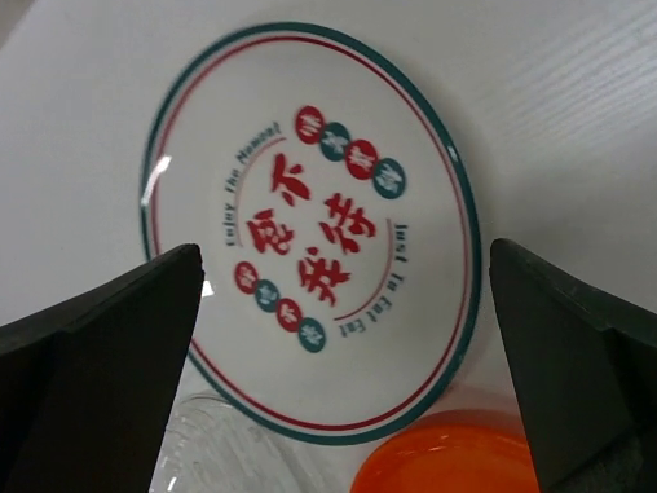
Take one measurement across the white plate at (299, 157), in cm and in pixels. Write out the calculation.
Real span ≈ 20.9 cm
Edges: (231, 36), (397, 429)
Span in the image = sqrt((397 - 231)^2 + (429 - 36)^2) = 427 px
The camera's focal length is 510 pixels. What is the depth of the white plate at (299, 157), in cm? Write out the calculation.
Distance = focal length * real span / span in the image = 510 * 20.9 / 427 = 25.0 cm
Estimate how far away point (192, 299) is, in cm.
13.8
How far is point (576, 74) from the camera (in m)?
0.188
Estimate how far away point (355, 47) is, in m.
0.228
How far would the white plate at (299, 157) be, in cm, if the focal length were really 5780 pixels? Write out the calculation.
Distance = focal length * real span / span in the image = 5780 * 20.9 / 427 = 282.9 cm
